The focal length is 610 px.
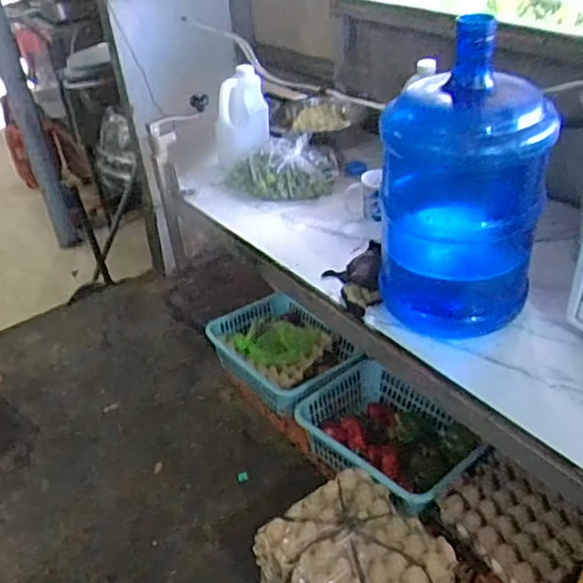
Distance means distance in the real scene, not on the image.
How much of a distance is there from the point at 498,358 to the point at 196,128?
1.304 meters

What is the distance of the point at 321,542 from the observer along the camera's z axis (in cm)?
120.1

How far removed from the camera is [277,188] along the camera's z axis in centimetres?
144.1

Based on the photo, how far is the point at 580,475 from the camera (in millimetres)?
833

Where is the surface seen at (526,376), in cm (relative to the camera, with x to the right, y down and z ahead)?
(36.7, 13.3, 95.8)

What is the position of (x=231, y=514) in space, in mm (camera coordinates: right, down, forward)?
(-159, 595, 1639)

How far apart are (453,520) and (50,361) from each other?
1.504 m

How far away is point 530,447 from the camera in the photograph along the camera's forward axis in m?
0.896

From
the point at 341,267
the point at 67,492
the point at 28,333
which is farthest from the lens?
the point at 28,333

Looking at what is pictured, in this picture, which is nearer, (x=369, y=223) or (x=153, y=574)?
(x=369, y=223)

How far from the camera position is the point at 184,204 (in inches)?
60.56

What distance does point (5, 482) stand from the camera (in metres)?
1.690

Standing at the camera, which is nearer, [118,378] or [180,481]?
[180,481]

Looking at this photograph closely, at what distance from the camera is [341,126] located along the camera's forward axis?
1.608 meters

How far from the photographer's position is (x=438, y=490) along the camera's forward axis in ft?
4.444

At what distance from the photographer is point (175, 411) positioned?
185.2 cm

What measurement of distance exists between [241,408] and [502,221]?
1.084m

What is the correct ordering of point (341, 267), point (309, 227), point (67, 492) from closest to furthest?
1. point (341, 267)
2. point (309, 227)
3. point (67, 492)

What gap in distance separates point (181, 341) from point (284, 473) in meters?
0.665

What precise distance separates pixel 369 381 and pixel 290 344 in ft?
0.827

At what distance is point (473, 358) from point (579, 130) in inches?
17.46

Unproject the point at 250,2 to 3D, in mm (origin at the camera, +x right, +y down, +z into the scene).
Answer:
(-115, -805, 1706)

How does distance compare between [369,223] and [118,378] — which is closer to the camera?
[369,223]
